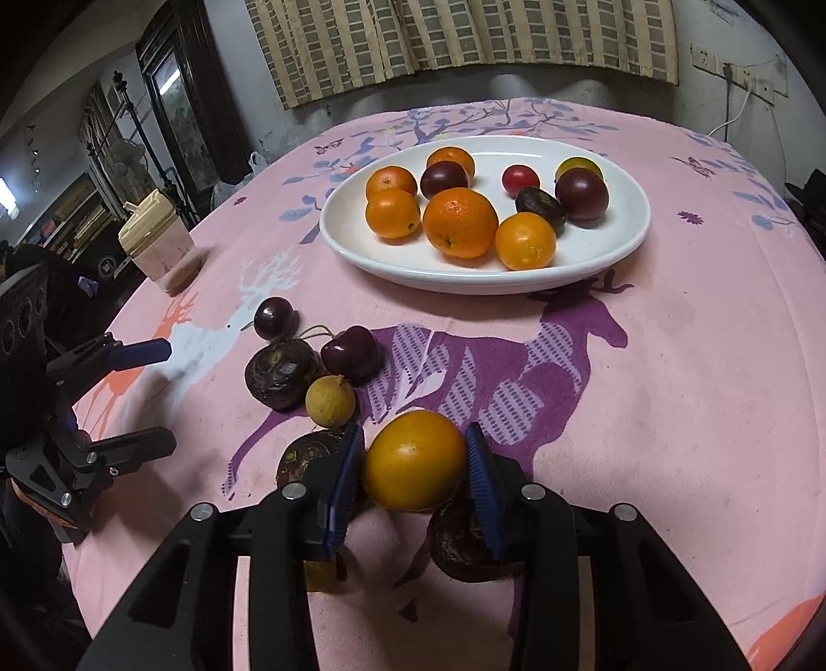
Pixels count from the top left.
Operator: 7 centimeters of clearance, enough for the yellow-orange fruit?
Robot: Yes.
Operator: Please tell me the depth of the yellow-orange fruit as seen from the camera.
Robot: 10 centimeters.
